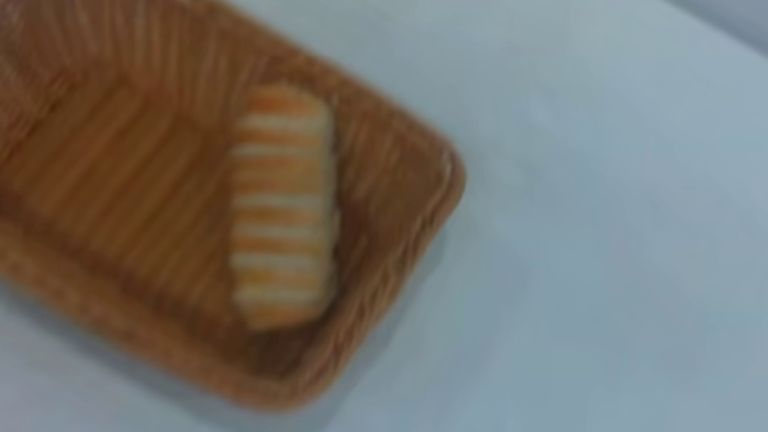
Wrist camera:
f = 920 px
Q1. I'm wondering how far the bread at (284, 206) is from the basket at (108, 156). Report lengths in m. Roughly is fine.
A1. 0.14 meters

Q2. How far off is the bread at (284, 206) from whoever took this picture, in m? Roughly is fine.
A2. The depth is 0.52 meters.

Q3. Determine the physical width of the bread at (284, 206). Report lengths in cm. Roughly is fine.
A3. Approximately 6 centimeters.

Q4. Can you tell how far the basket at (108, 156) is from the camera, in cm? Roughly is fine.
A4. The camera is 59 centimeters from the basket at (108, 156).

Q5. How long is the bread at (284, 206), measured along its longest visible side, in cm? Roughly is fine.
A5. Around 14 centimeters long.

